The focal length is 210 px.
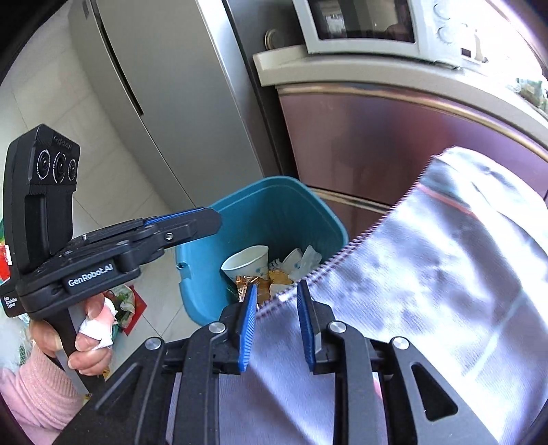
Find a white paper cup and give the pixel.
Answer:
(248, 262)

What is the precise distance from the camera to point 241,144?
0.498 meters

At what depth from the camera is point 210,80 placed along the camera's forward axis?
0.364 metres

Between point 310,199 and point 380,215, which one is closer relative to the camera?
point 310,199

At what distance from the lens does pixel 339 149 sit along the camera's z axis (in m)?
0.468

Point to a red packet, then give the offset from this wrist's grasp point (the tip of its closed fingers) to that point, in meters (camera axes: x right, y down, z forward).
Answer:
(128,305), offset (-0.912, 0.388, 0.895)

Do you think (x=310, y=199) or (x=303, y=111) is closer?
(x=310, y=199)

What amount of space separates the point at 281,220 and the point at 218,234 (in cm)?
10.7

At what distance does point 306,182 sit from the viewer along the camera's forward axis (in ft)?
2.086

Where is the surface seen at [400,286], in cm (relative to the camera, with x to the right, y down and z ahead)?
(8.1, 3.2, 11.7)

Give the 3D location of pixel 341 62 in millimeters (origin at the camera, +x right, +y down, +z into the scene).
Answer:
(128, -338, 289)

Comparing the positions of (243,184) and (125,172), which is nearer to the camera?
(243,184)

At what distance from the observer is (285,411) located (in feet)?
0.297

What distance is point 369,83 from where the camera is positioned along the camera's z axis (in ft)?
0.974

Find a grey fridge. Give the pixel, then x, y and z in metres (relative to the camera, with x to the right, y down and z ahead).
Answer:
(164, 96), at (-0.330, -0.418, 0.458)

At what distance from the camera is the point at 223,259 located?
36.9 centimetres

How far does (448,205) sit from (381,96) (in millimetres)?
307

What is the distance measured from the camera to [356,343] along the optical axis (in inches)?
2.56

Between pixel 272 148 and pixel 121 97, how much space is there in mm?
705
